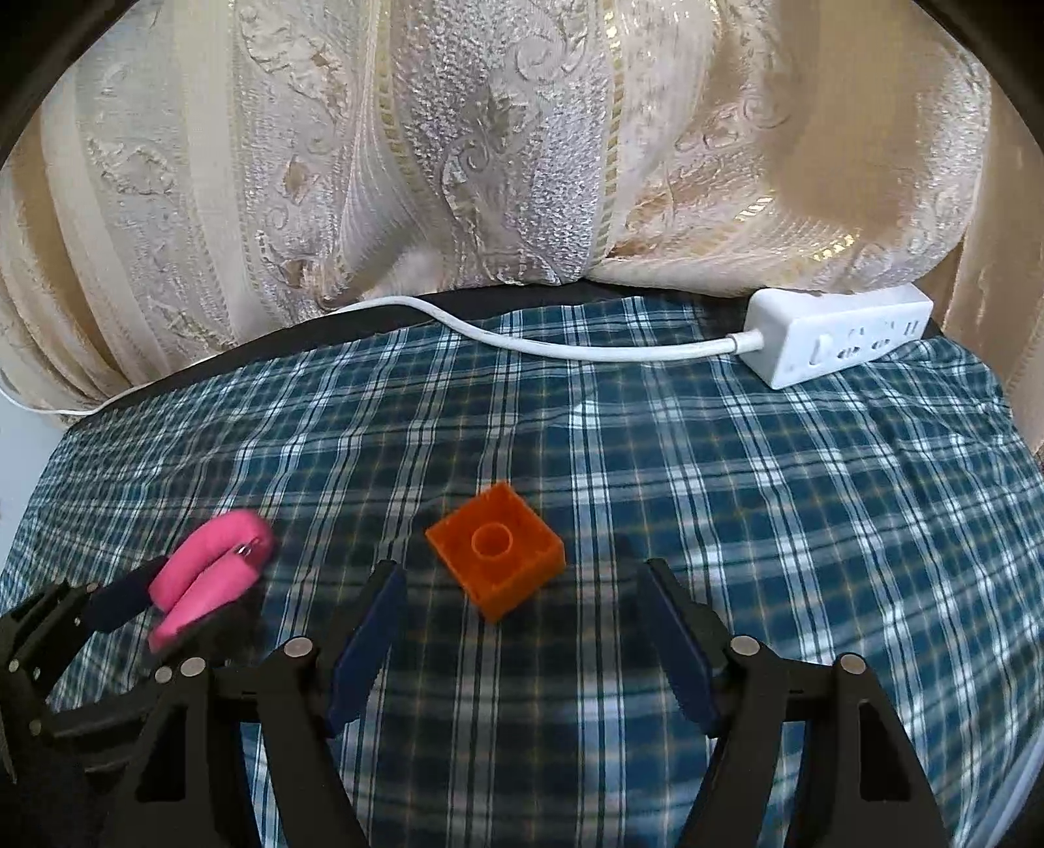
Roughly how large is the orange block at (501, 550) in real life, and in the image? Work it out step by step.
Real size ≈ 3.6 cm
Opposite edges: (465, 503), (533, 593)
Apparent size = √((533 - 465)² + (593 - 503)²) = 113 px
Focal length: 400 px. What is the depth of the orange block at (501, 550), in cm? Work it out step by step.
Depth = focal length × real size / apparent size = 400 × 3.6 / 113 = 12.7 cm
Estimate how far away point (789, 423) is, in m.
0.160
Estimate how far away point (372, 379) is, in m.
0.220
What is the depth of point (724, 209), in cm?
18.5
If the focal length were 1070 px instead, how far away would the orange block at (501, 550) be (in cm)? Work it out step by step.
Depth = focal length × real size / apparent size = 1070 × 3.6 / 113 = 34.1 cm
